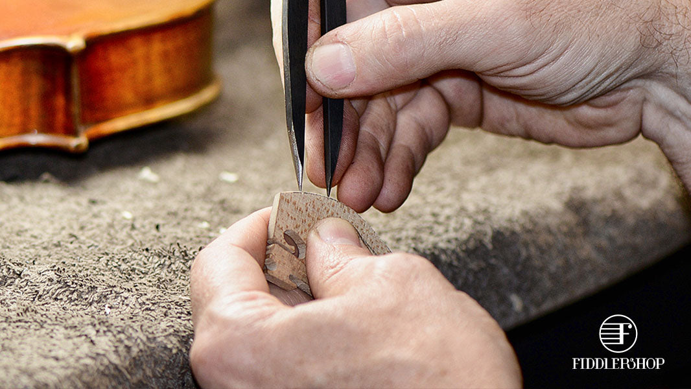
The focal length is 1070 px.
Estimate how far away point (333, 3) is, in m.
0.408
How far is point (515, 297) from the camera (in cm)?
46.2
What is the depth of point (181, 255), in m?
0.423
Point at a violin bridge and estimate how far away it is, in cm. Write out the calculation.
Location: (297, 231)
Endpoints: (264, 260), (354, 211)
Size in the image = sqrt((354 - 264)^2 + (260 - 211)^2) = 102 px
True size ≈ 3.6 cm
Distance = focal length * true size / size in the image = 1070 * 3.6 / 102 = 37.8 cm
